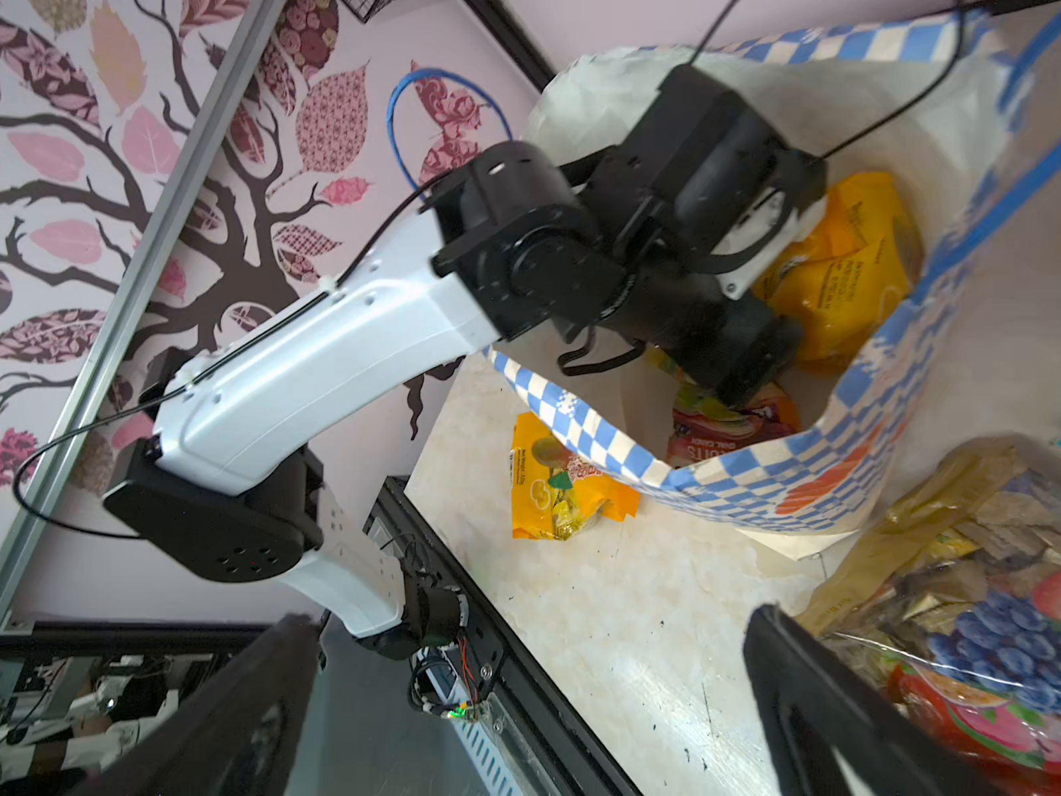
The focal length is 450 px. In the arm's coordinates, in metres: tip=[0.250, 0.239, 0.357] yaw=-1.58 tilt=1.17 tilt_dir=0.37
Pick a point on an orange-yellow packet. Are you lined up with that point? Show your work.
Orange-yellow packet: pixel (562, 490)
Spot straight below the gripper: (859, 670)
Offset right in the picture ≈ -0.211 m
Offset up in the picture ≈ 0.155 m
Picture right, in the arm's axes = (cos(yaw), sin(yaw)) = (cos(-1.58), sin(-1.58)) = (-0.009, -1.000)
Picture up, in the arm's axes = (-sin(yaw), cos(yaw)) = (1.000, -0.009)
Move = offset right × picture right + offset up × picture up = -0.211 × (-0.009, -1.000) + 0.155 × (1.000, -0.009) = (0.157, 0.210) m
Goal = tip + move = (0.250, 0.239) + (0.157, 0.210) = (0.407, 0.449) m
Distance to move = √(0.157² + 0.210²) = 0.262 m
Lined up (within 0.02 m)? 0.262 ≥ 0.02, so no
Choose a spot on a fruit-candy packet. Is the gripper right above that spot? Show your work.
Fruit-candy packet: pixel (1013, 631)
Spot straight below the gripper: (859, 670)
Offset right in the picture ≈ 0.085 m
Offset up in the picture ≈ 0.013 m
Picture right, in the arm's axes = (cos(yaw), sin(yaw)) = (cos(-1.58), sin(-1.58)) = (-0.009, -1.000)
Picture up, in the arm's axes = (-sin(yaw), cos(yaw)) = (1.000, -0.009)
Move = offset right × picture right + offset up × picture up = 0.085 × (-0.009, -1.000) + 0.013 × (1.000, -0.009) = (0.012, -0.085) m
Goal = tip + move = (0.250, 0.239) + (0.012, -0.085) = (0.262, 0.154) m
Distance to move = √(0.012² + (-0.085)²) = 0.086 m
Lined up (within 0.02 m)? 0.086 ≥ 0.02, so no
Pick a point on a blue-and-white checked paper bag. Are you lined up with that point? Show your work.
Blue-and-white checked paper bag: pixel (823, 81)
Spot straight below the gripper: (859, 670)
Offset right in the picture ≈ 0.109 m (as if seen from straight overhead; perspective puts the point's pixel left of the landing spot)
Offset up in the picture ≈ 0.265 m
Picture right, in the arm's axes = (cos(yaw), sin(yaw)) = (cos(-1.58), sin(-1.58)) = (-0.009, -1.000)
Picture up, in the arm's axes = (-sin(yaw), cos(yaw)) = (1.000, -0.009)
Move = offset right × picture right + offset up × picture up = 0.109 × (-0.009, -1.000) + 0.265 × (1.000, -0.009) = (0.264, -0.111) m
Goal = tip + move = (0.250, 0.239) + (0.264, -0.111) = (0.514, 0.128) m
Distance to move = √(0.264² + (-0.111)²) = 0.286 m
Lined up (within 0.02 m)? 0.286 ≥ 0.02, so no
